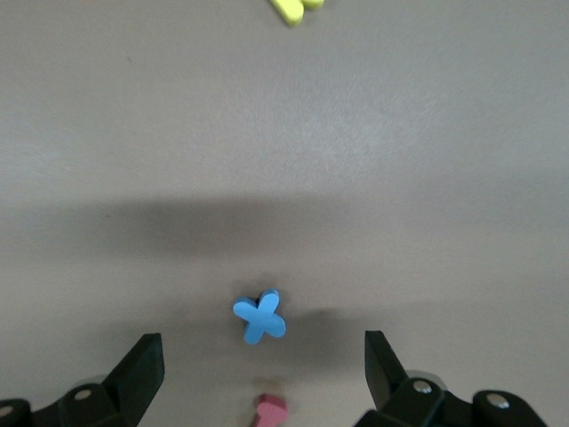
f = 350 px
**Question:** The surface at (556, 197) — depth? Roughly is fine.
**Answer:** Its depth is about 19 cm.

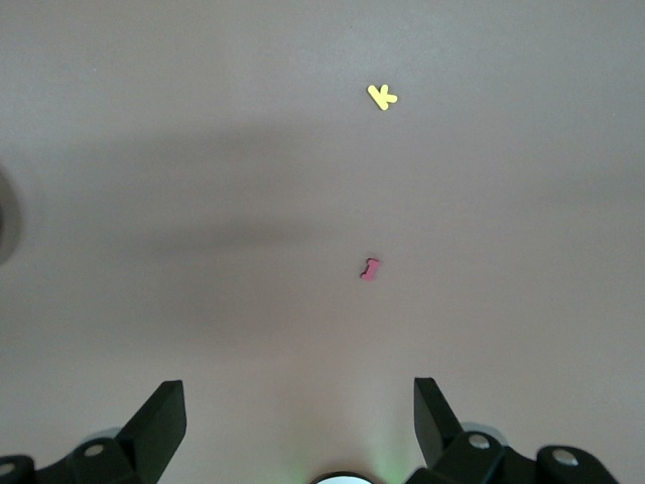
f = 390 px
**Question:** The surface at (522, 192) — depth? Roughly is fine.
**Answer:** Its depth is about 52 cm.

